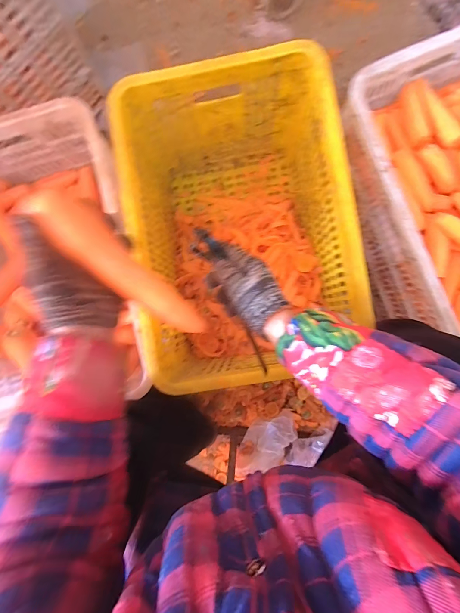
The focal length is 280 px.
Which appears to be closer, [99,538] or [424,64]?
[99,538]

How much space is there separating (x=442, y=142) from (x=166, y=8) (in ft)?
2.716

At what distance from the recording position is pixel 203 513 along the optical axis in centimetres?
22.9

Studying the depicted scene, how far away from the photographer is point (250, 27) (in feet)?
2.517

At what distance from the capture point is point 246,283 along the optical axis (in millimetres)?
316

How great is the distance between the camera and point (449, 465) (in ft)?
0.701

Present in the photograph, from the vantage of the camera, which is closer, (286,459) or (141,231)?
(141,231)

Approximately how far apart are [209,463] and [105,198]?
658 mm

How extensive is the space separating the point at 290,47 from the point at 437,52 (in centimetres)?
24.6

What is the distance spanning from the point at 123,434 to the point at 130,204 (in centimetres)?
35.0

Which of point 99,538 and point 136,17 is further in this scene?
point 136,17

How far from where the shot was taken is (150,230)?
0.530 metres

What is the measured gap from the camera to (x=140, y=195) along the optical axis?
19.80 inches

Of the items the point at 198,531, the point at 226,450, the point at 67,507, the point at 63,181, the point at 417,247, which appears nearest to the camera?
the point at 198,531

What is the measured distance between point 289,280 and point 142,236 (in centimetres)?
30.8

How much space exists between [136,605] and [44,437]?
0.140 meters

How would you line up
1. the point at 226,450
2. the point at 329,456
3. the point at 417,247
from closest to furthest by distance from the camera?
the point at 329,456, the point at 417,247, the point at 226,450

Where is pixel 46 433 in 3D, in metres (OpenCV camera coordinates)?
(-0.154, 0.107, 0.240)

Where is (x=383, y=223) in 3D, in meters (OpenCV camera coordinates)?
(0.294, -0.159, 0.548)

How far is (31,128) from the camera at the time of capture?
0.511 metres

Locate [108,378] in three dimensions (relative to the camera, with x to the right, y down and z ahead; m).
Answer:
(-0.116, 0.069, 0.272)

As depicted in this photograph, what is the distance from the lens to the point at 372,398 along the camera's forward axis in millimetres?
248

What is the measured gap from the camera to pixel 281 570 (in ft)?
0.588
